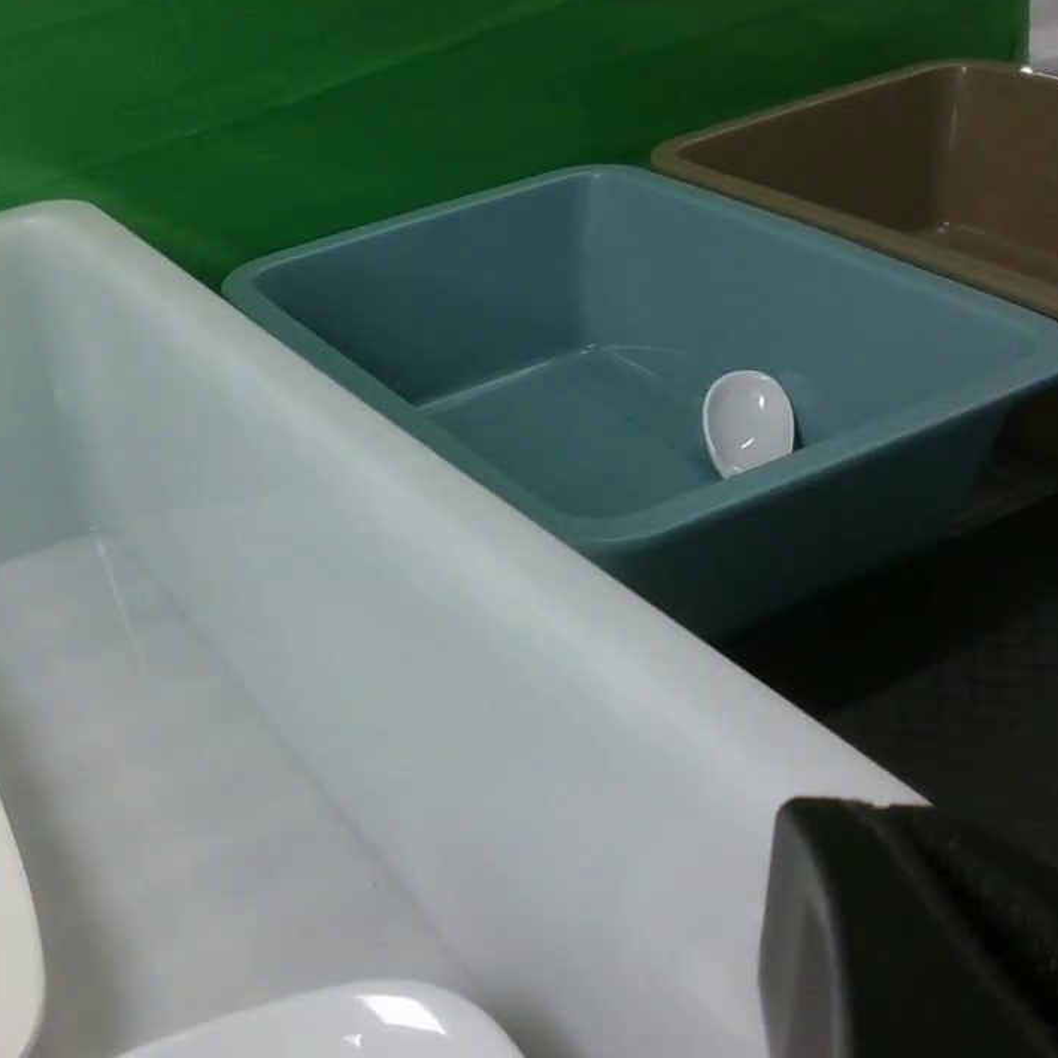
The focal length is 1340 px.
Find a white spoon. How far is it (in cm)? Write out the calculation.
Position in the image: (745, 403)
Edges: (703, 433), (789, 404)
Size in pixels = √((789 - 703)² + (433 - 404)²) = 91 px
Physical size ≈ 3.9 cm
Distance from the camera = focal length × physical size / size in pixels = 1340 × 3.9 / 91 = 57.4 cm
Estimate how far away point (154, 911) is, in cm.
41.9
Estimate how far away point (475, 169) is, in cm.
68.5
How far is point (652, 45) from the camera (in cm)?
70.2
